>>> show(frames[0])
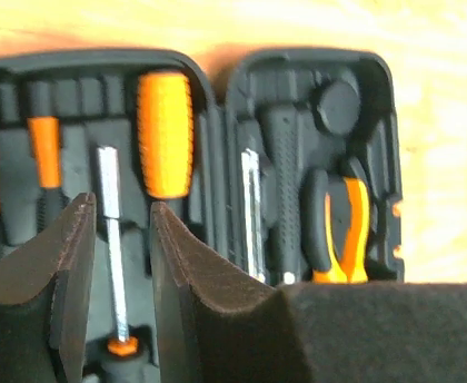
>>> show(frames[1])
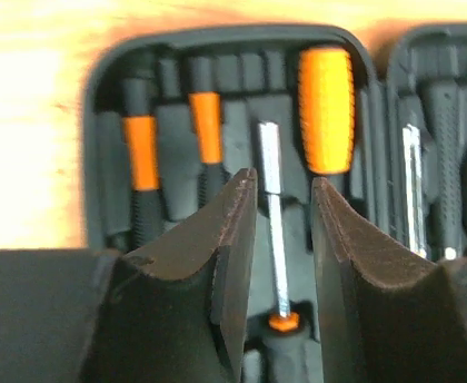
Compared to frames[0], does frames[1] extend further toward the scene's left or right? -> left
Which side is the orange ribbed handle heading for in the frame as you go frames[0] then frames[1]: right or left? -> right
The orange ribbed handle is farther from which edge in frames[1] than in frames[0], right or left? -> left
